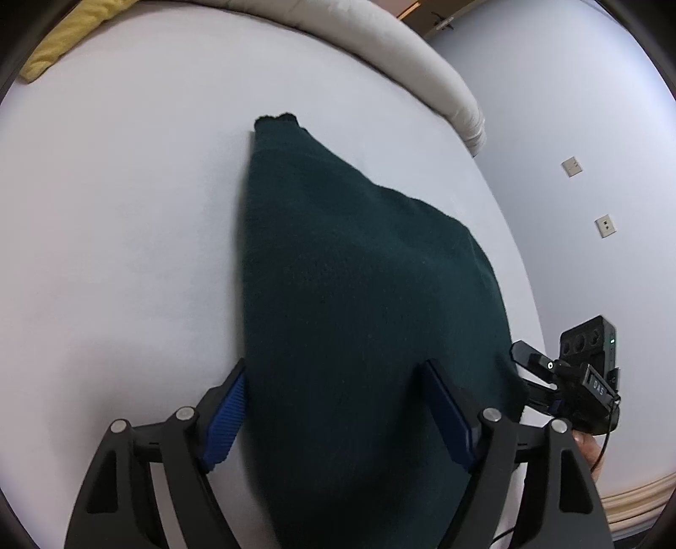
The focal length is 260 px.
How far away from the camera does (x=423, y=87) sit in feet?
1.310

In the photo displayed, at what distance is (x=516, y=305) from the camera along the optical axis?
30.4cm

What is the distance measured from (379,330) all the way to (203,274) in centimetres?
8.2

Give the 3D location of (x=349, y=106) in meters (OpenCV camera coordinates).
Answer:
(0.013, -0.204, 0.233)

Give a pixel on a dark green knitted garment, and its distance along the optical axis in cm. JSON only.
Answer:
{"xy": [350, 296], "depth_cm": 11.2}

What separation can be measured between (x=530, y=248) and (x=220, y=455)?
1223 mm

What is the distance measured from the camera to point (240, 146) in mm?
135

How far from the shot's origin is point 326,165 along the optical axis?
0.464 ft

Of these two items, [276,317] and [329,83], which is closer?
[276,317]

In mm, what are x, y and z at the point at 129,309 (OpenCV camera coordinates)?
(-84, 7, 79)

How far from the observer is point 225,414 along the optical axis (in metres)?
0.072

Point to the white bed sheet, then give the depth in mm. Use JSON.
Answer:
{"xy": [127, 237], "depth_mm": 85}

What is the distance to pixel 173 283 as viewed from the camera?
0.308 feet

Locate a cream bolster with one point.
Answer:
(402, 51)

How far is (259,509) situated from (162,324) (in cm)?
8.8

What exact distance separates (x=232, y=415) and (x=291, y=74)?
0.301 m

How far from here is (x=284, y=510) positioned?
8.1cm

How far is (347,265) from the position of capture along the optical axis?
0.380 ft

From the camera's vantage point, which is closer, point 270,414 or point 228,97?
point 270,414

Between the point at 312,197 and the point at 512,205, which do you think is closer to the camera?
the point at 312,197
